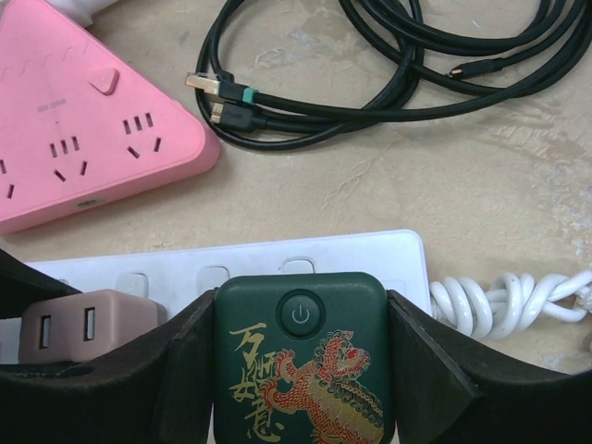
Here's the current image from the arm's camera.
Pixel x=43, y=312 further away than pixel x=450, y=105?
No
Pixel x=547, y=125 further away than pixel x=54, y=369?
Yes
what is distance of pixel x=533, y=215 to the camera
21.6 centimetres
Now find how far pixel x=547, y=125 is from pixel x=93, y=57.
25.5 centimetres
